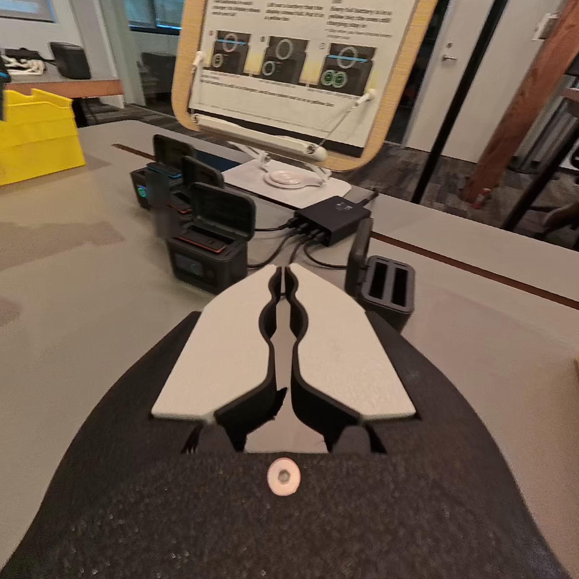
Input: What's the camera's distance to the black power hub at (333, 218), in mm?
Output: 387
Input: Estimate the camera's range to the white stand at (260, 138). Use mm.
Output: 364
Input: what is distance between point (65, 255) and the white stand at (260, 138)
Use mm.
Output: 280
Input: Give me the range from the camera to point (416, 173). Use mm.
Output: 2788
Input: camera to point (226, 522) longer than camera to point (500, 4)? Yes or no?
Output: no
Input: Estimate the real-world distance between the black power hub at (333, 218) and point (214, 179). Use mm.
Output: 169
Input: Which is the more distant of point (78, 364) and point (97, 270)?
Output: point (97, 270)
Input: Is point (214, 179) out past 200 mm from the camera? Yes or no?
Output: yes
